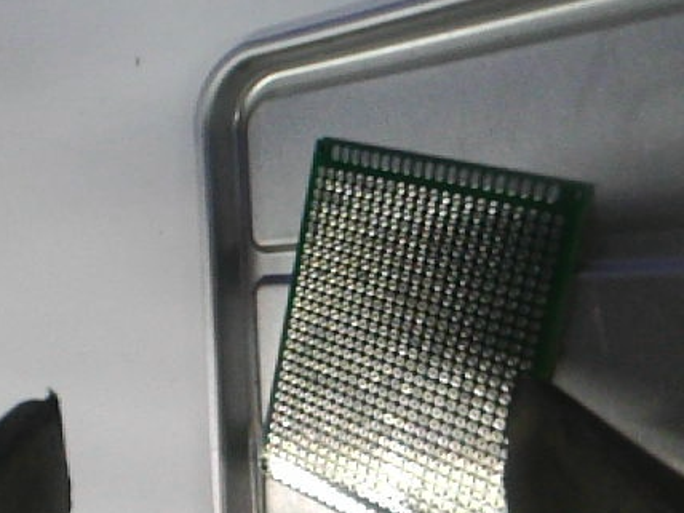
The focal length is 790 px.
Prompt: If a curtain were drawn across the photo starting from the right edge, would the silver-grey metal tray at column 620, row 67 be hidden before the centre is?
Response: Yes

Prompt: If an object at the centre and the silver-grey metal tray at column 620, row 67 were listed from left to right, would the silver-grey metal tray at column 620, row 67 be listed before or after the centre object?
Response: After

